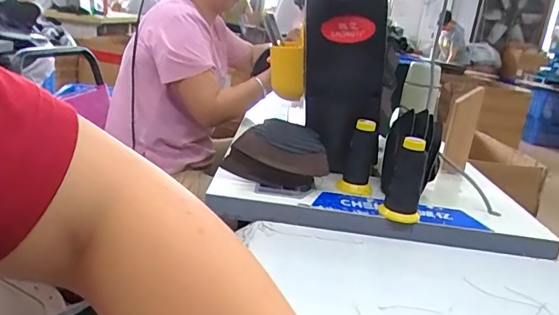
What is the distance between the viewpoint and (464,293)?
548 mm

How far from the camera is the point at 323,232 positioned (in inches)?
25.73

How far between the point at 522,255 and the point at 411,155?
228 millimetres

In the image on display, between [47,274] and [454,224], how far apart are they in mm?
605

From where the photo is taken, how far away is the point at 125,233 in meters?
0.223

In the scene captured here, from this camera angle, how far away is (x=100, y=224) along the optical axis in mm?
223

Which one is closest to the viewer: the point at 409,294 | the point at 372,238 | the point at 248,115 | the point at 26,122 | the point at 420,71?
the point at 26,122

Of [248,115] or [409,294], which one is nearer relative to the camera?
[409,294]

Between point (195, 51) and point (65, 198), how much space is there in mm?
876

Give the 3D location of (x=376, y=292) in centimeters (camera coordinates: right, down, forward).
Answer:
(10.9, 15.1, 52.5)

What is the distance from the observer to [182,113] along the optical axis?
1108 mm

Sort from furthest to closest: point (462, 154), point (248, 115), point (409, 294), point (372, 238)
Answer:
point (248, 115) > point (462, 154) > point (372, 238) > point (409, 294)

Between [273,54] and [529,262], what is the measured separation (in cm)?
53.1

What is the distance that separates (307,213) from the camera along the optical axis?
680mm

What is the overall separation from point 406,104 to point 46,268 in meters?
0.909

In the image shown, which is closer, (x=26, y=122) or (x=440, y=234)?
(x=26, y=122)

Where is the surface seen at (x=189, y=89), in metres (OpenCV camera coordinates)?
(-0.210, -0.159, 1.095)

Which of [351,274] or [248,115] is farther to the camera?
[248,115]

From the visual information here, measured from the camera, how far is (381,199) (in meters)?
0.738

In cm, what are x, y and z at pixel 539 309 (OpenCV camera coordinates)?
(30.1, 17.6, 54.4)

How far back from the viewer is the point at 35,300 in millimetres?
631

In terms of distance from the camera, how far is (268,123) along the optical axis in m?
0.762

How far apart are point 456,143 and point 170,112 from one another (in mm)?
642
